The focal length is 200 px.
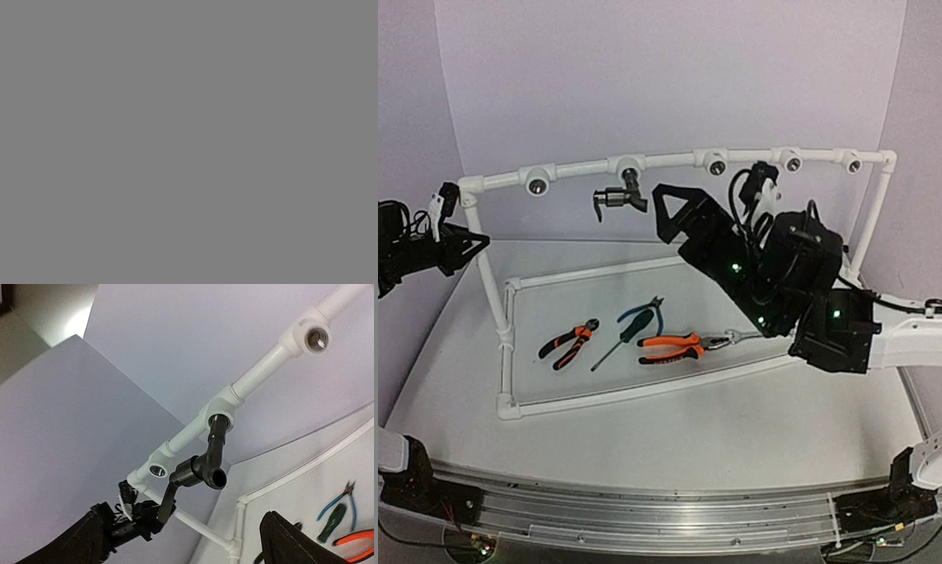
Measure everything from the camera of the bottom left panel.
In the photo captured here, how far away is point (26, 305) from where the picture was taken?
0.978 m

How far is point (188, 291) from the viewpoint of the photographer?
0.491 meters

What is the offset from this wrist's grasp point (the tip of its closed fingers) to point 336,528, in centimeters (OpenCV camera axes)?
(33.6, 17.6, 21.6)

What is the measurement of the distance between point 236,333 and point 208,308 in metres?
0.109

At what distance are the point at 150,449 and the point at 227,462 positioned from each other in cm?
38.2

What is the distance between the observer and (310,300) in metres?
0.359

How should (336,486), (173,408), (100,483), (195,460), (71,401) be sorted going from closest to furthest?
(195,460), (336,486), (100,483), (71,401), (173,408)

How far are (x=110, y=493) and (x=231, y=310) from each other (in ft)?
2.220

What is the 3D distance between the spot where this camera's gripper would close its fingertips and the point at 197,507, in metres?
0.732

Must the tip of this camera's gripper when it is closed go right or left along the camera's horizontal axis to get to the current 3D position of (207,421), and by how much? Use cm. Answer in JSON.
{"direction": "right", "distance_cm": 3.1}

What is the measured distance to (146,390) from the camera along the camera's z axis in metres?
0.855

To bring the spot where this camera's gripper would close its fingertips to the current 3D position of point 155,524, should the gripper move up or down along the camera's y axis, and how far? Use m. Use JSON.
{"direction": "down", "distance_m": 0.180}

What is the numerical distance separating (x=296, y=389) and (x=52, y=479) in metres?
0.819

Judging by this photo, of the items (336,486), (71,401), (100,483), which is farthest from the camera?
(71,401)

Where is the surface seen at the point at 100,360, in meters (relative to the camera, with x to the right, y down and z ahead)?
(-0.362, -0.279, 0.799)

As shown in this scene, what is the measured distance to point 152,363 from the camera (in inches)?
28.88

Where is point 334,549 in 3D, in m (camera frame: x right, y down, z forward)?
(0.315, 0.261, 0.277)

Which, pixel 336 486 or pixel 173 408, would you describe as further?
pixel 173 408

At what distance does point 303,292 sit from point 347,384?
0.290m

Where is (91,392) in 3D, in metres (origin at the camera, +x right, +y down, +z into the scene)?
(-0.360, -0.124, 0.723)

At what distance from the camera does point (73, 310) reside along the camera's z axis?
0.876 metres

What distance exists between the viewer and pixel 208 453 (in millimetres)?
202

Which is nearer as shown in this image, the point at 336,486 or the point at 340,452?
the point at 336,486

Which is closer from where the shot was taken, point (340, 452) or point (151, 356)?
point (340, 452)

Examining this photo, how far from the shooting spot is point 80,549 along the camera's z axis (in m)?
0.067

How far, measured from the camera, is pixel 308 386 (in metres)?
0.518

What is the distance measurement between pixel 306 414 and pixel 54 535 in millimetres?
894
